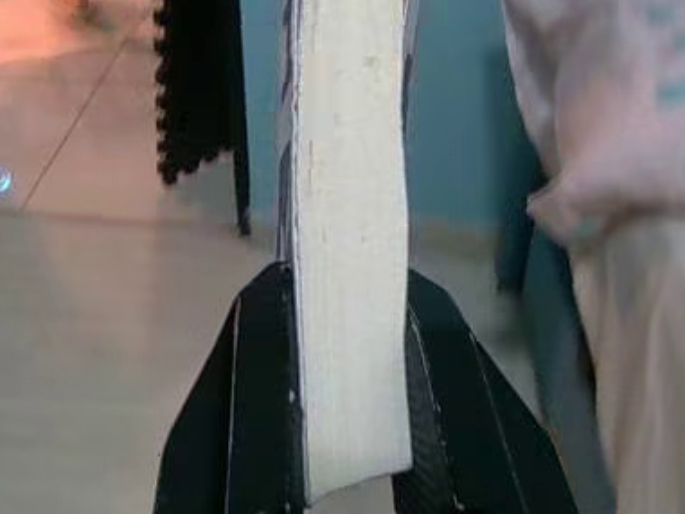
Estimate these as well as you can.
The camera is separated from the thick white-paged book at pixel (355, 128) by 8 cm.
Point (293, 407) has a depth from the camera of 7 cm.
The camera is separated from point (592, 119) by 69 cm.
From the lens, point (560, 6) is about 81 cm away.
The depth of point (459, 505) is 7 cm.
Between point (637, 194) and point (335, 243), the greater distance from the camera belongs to point (637, 194).
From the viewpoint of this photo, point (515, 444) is 7 cm away.
